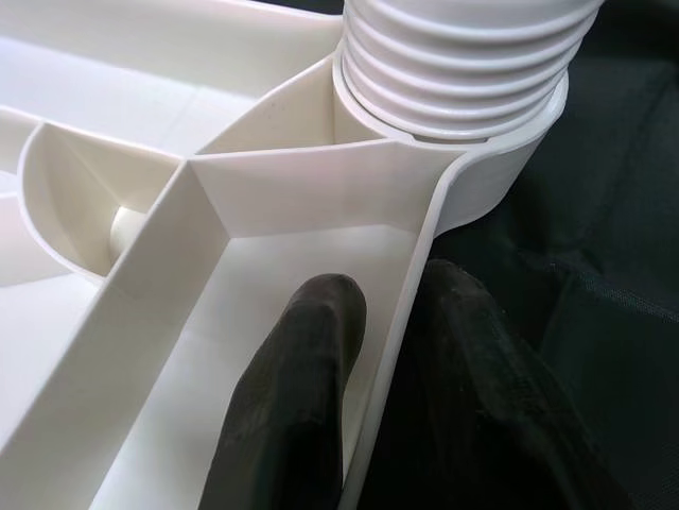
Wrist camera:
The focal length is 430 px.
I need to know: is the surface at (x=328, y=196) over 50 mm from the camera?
yes
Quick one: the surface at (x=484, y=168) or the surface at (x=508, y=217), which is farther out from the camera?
the surface at (x=508, y=217)
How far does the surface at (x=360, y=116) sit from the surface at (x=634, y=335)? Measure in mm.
about 88 mm
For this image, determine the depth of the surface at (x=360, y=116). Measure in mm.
about 106 mm
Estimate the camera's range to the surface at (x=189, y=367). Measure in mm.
about 121 mm
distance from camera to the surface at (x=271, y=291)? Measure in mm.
about 131 mm
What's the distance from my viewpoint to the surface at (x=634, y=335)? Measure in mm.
about 108 mm
